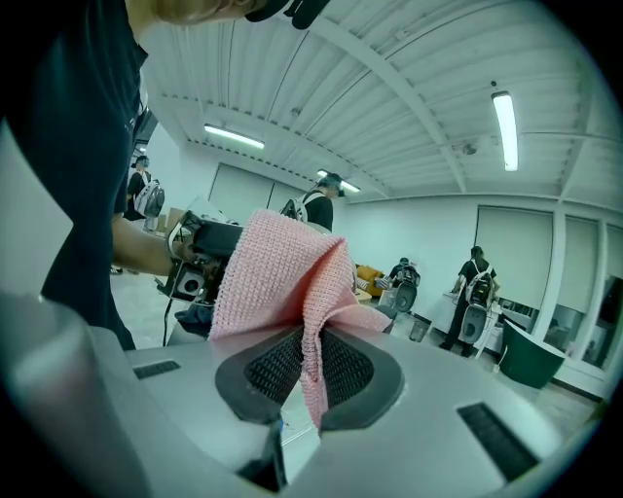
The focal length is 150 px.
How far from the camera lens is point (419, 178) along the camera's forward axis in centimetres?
259.5

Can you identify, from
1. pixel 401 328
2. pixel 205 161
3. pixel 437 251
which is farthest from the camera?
pixel 205 161

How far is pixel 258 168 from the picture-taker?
3858 millimetres

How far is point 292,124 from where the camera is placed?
82.12 inches

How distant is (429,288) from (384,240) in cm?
161.5

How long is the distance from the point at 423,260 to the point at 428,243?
0.379 m

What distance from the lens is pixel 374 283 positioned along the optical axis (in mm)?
3218

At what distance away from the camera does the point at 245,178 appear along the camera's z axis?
3.881 metres

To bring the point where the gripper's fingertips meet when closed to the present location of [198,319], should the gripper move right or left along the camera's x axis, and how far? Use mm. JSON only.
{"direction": "left", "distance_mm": 299}

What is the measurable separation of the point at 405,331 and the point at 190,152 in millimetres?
6421

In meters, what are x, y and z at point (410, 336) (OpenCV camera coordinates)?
(1.459, 1.339, 1.769)

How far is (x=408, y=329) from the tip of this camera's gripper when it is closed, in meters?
2.891

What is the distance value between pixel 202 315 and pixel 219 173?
4.638 m

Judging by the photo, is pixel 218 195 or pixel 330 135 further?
pixel 218 195

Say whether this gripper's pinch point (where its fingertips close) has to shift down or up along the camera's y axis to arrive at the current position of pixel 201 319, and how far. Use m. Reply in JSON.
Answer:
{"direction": "down", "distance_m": 0.138}

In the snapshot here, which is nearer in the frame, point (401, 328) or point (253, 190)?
point (401, 328)

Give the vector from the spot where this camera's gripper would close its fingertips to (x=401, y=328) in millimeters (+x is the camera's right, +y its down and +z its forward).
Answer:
(1499, 1321, 1969)

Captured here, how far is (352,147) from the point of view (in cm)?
237.2

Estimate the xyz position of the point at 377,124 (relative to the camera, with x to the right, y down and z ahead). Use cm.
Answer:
(92.2, -176.9, 164.6)

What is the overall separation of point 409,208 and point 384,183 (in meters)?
0.903

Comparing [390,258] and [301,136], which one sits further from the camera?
[390,258]

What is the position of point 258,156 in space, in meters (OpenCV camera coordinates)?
(-1.483, -2.476, 3.496)

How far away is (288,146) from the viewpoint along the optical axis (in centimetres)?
281.6

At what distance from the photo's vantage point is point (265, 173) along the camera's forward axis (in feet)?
13.040

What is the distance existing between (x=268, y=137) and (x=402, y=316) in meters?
4.601

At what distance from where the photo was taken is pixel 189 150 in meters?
2.897

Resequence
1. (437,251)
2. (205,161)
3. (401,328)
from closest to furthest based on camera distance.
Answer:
(401,328) → (437,251) → (205,161)
